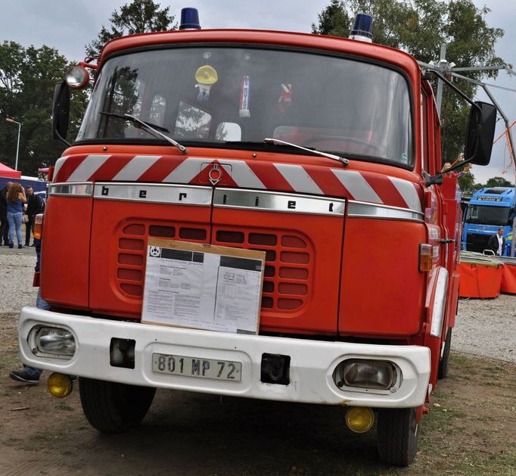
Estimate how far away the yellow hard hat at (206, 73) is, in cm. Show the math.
Edge pixels: (194, 75), (218, 75)
True span ~ 13.3 cm
Apparent span = 218 - 194 = 24 px
Focal length ~ 770 px
Depth = focal length * true span / apparent span = 770 * 13.3 / 24 = 426.7 cm
